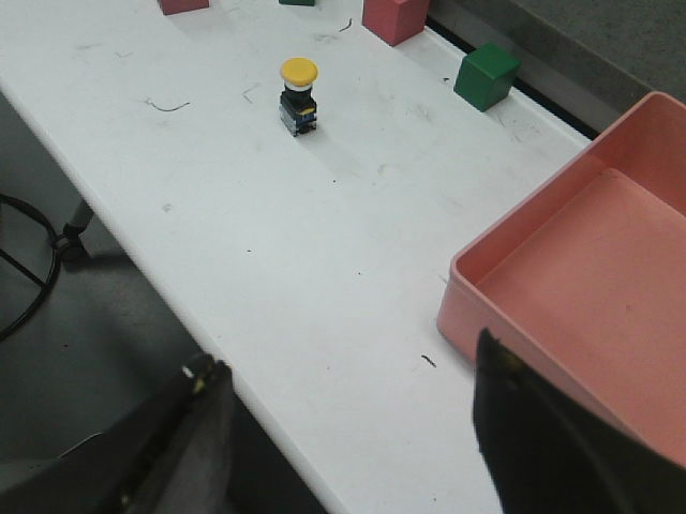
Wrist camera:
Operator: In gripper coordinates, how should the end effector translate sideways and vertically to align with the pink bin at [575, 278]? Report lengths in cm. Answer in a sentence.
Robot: The alignment correction needed for the pink bin at [575, 278] in the gripper's frame is 21.4 cm right and 13.4 cm down.
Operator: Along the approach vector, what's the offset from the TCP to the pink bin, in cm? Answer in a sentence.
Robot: Projected onto the approach axis, the distance from the fingertips to the pink bin comes to 35.8 cm.
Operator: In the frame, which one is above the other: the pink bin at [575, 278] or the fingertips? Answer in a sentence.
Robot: The pink bin at [575, 278] appears above the fingertips in the frame.
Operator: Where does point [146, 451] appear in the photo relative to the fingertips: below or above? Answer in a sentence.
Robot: Point [146, 451] appears below the fingertips in the photo.
